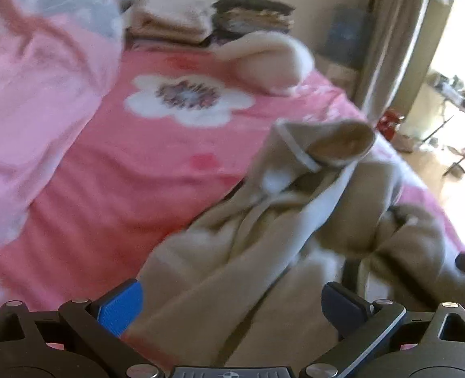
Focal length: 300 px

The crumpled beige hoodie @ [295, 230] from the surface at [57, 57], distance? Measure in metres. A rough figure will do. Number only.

0.47

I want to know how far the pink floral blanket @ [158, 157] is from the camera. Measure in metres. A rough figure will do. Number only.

0.41

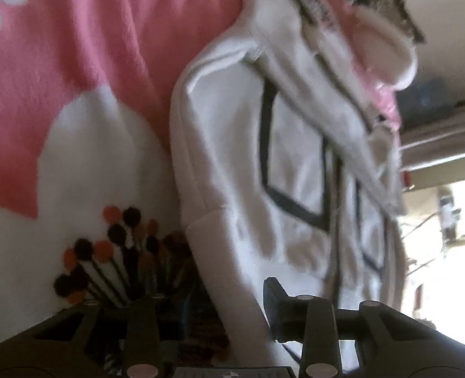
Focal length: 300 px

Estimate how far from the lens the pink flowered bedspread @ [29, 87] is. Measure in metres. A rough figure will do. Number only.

0.11

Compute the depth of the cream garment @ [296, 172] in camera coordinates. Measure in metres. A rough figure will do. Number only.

0.27

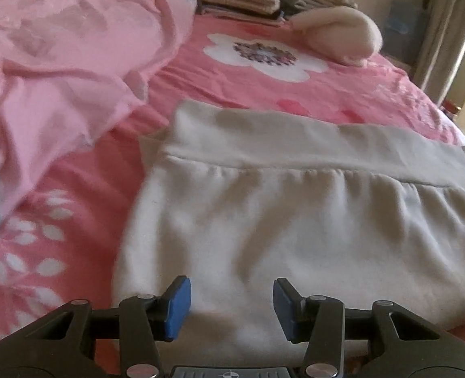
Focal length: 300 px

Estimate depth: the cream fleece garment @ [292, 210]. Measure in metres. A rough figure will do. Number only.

0.22

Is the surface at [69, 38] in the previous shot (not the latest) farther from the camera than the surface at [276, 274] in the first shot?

no

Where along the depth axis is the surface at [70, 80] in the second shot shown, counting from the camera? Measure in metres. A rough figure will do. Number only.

0.13

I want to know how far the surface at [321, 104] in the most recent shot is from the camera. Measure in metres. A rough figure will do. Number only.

0.43

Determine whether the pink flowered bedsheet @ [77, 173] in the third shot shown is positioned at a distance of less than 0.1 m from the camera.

no

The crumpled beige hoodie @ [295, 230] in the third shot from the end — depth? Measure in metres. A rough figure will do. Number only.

0.24

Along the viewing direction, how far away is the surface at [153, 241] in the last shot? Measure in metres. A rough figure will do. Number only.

0.18

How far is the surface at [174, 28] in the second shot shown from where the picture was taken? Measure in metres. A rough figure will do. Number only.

0.20

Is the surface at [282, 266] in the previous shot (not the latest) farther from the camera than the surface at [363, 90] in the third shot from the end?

no

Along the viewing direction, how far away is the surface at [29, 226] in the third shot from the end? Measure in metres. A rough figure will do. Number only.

0.28

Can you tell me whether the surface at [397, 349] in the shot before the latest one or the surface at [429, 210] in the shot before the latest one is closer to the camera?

surface at [397, 349] in the shot before the latest one

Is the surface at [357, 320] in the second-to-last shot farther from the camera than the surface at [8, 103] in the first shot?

no

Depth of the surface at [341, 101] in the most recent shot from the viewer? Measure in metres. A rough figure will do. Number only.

0.46

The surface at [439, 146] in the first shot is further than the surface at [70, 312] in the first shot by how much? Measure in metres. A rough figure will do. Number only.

1.85

